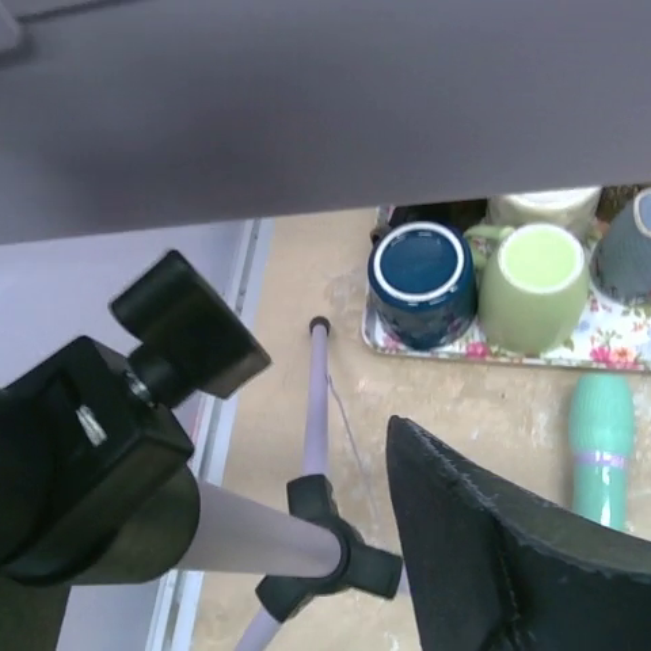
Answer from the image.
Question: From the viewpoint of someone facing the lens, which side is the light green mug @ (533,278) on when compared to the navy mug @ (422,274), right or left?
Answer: left

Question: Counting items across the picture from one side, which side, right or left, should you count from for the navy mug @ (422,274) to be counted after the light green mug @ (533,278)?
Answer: right

